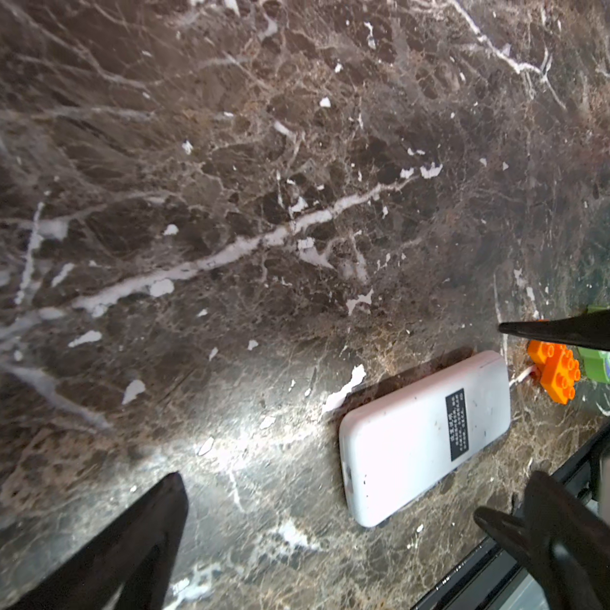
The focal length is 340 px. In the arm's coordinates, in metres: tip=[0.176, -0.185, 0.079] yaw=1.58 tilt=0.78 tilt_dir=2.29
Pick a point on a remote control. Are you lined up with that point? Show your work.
Remote control: pixel (424, 438)
Going straight down, the gripper lands at: (252, 421)
Error right in the picture ≈ 0.089 m
Error up in the picture ≈ -0.022 m
Picture right, in the arm's axes = (cos(yaw), sin(yaw)) = (cos(1.58), sin(1.58)) = (-0.009, 1.000)
Picture up, in the arm's axes = (-sin(yaw), cos(yaw)) = (-1.000, -0.009)
Move = error right × picture right + error up × picture up = 0.089 × (-0.009, 1.000) + (-0.022) × (-1.000, -0.009) = (0.021, 0.089) m
Target = tip + move = (0.176, -0.185) + (0.021, 0.089) = (0.197, -0.096) m
Length of the move = √(0.021² + 0.089²) = 0.091 m
Lined up (within 0.02 m)? 0.091 ≥ 0.02, so no
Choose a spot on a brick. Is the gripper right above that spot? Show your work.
Brick: pixel (556, 370)
Going straight down, the gripper lands at: (252, 421)
Error right in the picture ≈ 0.243 m
Error up in the picture ≈ -0.004 m
Picture right, in the arm's axes = (cos(yaw), sin(yaw)) = (cos(1.58), sin(1.58)) = (-0.009, 1.000)
Picture up, in the arm's axes = (-sin(yaw), cos(yaw)) = (-1.000, -0.009)
Move = error right × picture right + error up × picture up = 0.243 × (-0.009, 1.000) + (-0.004) × (-1.000, -0.009) = (0.002, 0.243) m
Target = tip + move = (0.176, -0.185) + (0.002, 0.243) = (0.178, 0.058) m
Length of the move = √(0.002² + 0.243²) = 0.243 m
Lined up (within 0.02 m)? 0.243 ≥ 0.02, so no
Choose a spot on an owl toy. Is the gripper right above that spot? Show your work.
Owl toy: pixel (605, 364)
Going straight down, the gripper lands at: (252, 421)
Error right in the picture ≈ 0.347 m
Error up in the picture ≈ -0.011 m, ignoring height (the point only appears above the landing spot because of the viewpoint)
Picture right, in the arm's axes = (cos(yaw), sin(yaw)) = (cos(1.58), sin(1.58)) = (-0.009, 1.000)
Picture up, in the arm's axes = (-sin(yaw), cos(yaw)) = (-1.000, -0.009)
Move = error right × picture right + error up × picture up = 0.347 × (-0.009, 1.000) + (-0.011) × (-1.000, -0.009) = (0.008, 0.347) m
Target = tip + move = (0.176, -0.185) + (0.008, 0.347) = (0.184, 0.162) m
Length of the move = √(0.008² + 0.347²) = 0.347 m
Lined up (within 0.02 m)? 0.347 ≥ 0.02, so no
